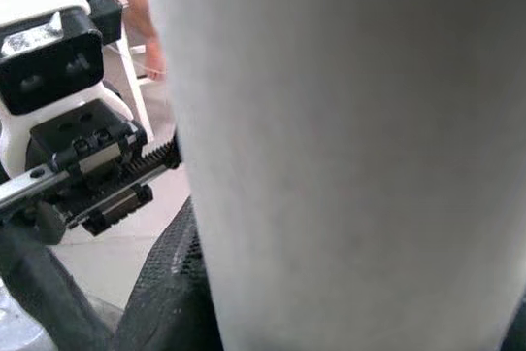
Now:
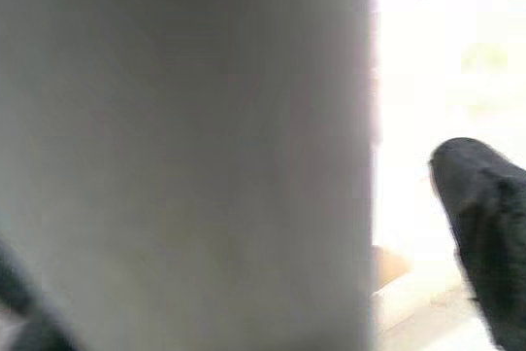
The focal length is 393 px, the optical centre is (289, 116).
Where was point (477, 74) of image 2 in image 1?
out of view
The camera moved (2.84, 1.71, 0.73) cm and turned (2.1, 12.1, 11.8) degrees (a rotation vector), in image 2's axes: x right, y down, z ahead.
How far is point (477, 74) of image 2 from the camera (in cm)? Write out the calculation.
Same point in image 1: out of view, so can't triangulate
Estimated depth ~ 41.6 cm
